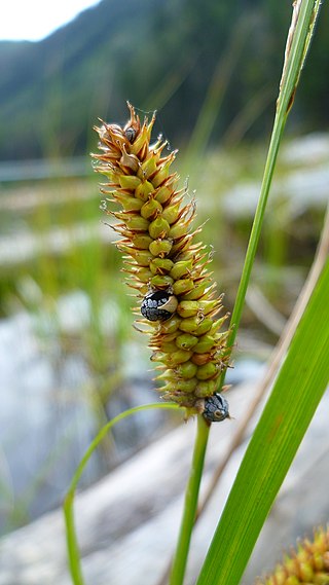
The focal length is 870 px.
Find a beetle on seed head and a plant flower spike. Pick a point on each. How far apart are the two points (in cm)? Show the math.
Beetle on seed head: at (158, 305), depth ~ 12.0 cm
Plant flower spike: at (167, 264), depth ~ 12.1 cm
Offset across the image ~ 0.6 cm
Depth offset = 12.1 - 12.0 = 0.1 cm
Distance = sqrt(offset across the image**2 + depth offset**2) = sqrt(0.6**2 + 0.1**2) = 0.6 cm
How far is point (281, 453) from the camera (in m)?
0.122
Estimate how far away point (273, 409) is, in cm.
12.2
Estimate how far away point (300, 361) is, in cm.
11.8
